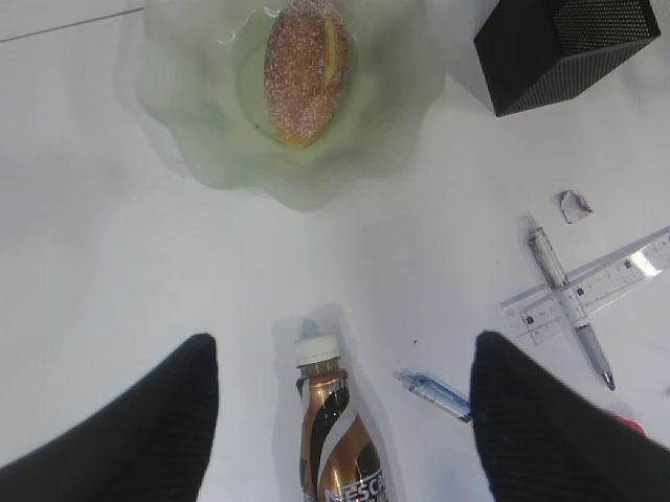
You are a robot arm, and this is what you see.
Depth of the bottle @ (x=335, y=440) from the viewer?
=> roughly 0.345 m
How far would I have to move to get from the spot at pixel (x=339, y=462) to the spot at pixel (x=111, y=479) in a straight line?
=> roughly 0.298 m
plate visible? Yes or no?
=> yes
